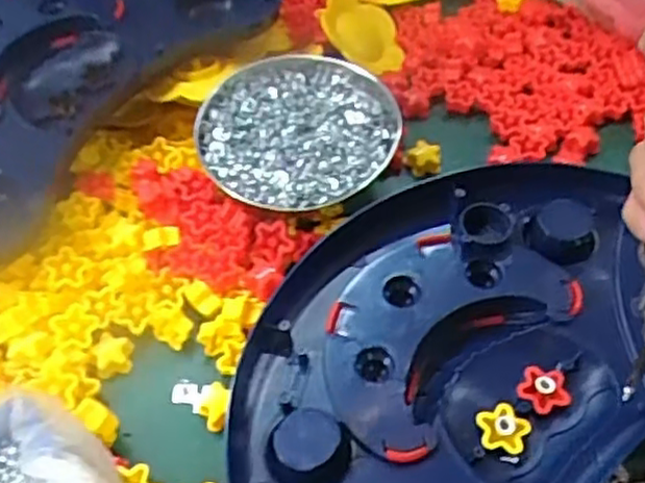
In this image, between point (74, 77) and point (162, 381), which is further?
point (74, 77)

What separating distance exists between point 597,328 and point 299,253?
0.177m

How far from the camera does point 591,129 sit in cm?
54.1

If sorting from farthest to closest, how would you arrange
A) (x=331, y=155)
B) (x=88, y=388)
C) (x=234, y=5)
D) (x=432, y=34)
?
(x=432, y=34), (x=234, y=5), (x=331, y=155), (x=88, y=388)

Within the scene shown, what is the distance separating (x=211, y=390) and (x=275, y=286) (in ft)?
0.230

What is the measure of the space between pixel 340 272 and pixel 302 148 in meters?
0.089

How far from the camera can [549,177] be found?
0.448 metres

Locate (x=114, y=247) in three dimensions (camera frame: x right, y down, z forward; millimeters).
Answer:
(-126, 3, 444)

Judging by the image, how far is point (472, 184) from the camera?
1.484ft

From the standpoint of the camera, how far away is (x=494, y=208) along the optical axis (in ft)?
1.484

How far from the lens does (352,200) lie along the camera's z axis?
1.475ft

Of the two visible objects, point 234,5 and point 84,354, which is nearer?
point 84,354

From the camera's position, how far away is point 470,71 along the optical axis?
58.3cm

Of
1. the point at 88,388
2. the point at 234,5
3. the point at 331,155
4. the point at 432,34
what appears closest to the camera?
the point at 88,388

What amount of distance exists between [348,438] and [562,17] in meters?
0.440

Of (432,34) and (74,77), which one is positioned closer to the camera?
(74,77)

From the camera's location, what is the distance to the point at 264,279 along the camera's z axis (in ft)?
1.453

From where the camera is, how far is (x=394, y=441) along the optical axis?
1.210 feet

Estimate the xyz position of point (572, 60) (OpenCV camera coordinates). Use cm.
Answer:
(20.3, -14.7, 60.4)

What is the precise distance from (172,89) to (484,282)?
0.247 meters

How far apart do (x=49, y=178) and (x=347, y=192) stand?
188 millimetres

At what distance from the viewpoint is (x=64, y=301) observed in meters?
0.432

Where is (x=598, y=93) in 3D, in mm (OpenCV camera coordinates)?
(212, -114, 572)
